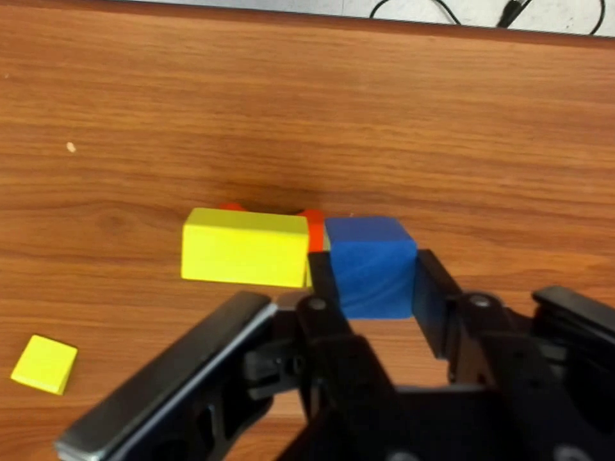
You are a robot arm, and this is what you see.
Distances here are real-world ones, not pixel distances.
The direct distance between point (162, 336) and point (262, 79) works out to one hundred eighty millimetres.
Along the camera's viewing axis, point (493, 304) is one hundred twenty-eight millimetres out.
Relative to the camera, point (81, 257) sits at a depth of two hundred ninety-five millimetres.
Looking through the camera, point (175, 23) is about two hundred fifty-three millimetres away.
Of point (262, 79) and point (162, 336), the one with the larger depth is point (162, 336).
